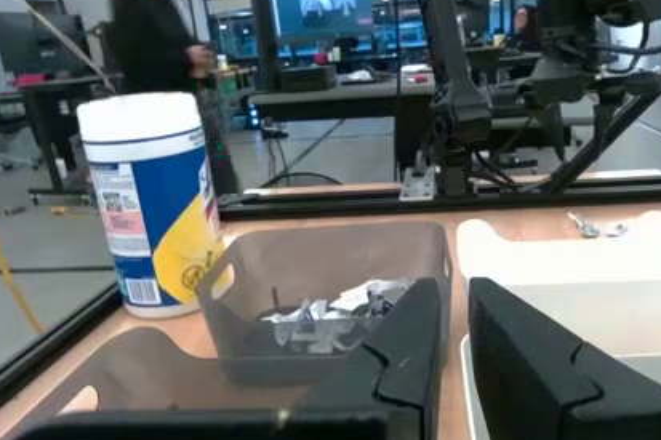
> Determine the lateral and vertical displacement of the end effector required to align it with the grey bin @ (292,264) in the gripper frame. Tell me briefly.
Go 11.3 cm left and 16.0 cm down.
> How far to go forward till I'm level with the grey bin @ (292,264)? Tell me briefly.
The grey bin @ (292,264): 33.6 cm.
